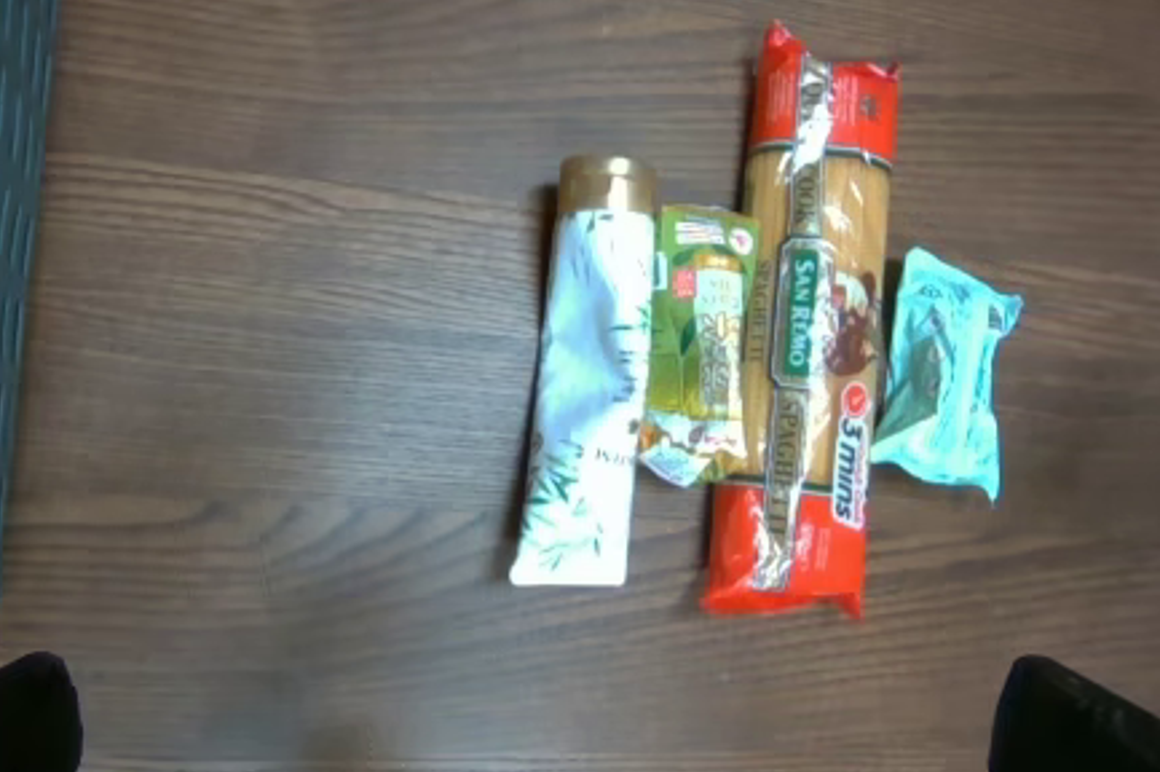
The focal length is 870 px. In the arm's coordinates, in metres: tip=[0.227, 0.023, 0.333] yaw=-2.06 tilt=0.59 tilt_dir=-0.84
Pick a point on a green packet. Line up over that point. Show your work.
Green packet: pixel (692, 448)
Going straight down, the gripper lands at: (359, 527)
Gap right in the image ≈ 0.158 m
Gap up in the image ≈ 0.040 m
Image right, in the arm's axes = (cos(yaw), sin(yaw)) = (cos(-2.06), sin(-2.06)) = (-0.470, -0.883)
Image up, in the arm's axes = (-sin(yaw), cos(yaw)) = (0.883, -0.470)
Move = gap right × image right + gap up × image up = 0.158 × (-0.470, -0.883) + 0.040 × (0.883, -0.470) = (-0.039, -0.158) m
Target = tip + move = (0.227, 0.023) + (-0.039, -0.158) = (0.188, -0.135) m
Length of the move = √((-0.039)² + (-0.158)²) = 0.163 m
Lined up already (within 0.02 m)? 0.163 ≥ 0.02, so no
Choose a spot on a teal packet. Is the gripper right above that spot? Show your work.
Teal packet: pixel (936, 435)
Going straight down, the gripper lands at: (359, 527)
Gap right in the image ≈ 0.301 m
Gap up in the image ≈ 0.049 m
Image right, in the arm's axes = (cos(yaw), sin(yaw)) = (cos(-2.06), sin(-2.06)) = (-0.470, -0.883)
Image up, in the arm's axes = (-sin(yaw), cos(yaw)) = (0.883, -0.470)
Move = gap right × image right + gap up × image up = 0.301 × (-0.470, -0.883) + 0.049 × (0.883, -0.470) = (-0.098, -0.289) m
Target = tip + move = (0.227, 0.023) + (-0.098, -0.289) = (0.129, -0.266) m
Length of the move = √((-0.098)² + (-0.289)²) = 0.305 m
Lined up (within 0.02 m)? 0.305 ≥ 0.02, so no
